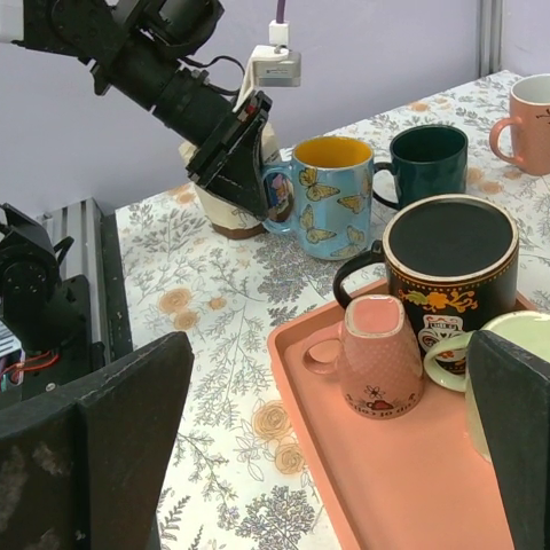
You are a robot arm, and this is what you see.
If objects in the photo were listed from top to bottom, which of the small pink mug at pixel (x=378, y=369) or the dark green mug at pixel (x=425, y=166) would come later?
the small pink mug
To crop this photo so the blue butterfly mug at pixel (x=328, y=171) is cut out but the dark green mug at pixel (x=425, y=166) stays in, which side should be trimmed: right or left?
left
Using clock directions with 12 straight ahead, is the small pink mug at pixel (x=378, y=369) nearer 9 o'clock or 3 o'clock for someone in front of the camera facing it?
9 o'clock
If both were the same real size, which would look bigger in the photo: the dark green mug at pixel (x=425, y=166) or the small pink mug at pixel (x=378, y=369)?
the small pink mug
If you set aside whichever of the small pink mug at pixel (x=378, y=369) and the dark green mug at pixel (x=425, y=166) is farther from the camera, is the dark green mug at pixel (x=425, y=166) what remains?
no
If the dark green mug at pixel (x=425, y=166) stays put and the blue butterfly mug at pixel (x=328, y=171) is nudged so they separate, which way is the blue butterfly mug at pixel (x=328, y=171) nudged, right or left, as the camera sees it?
left
